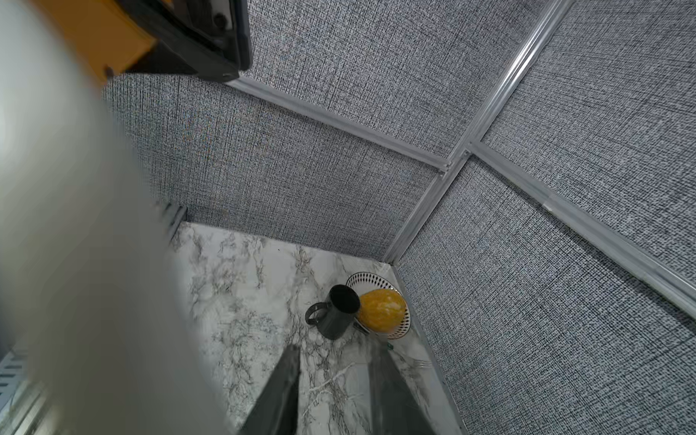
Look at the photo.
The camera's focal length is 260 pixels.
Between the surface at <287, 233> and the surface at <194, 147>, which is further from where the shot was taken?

the surface at <287, 233>

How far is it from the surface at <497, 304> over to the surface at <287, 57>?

75.6 cm

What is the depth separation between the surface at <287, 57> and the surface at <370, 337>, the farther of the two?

9.5 cm

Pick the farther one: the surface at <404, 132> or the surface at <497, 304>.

the surface at <404, 132>

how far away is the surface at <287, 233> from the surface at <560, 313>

73.0 cm

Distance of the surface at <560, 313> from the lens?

53.7 cm

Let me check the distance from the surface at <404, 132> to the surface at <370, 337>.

54.3 cm

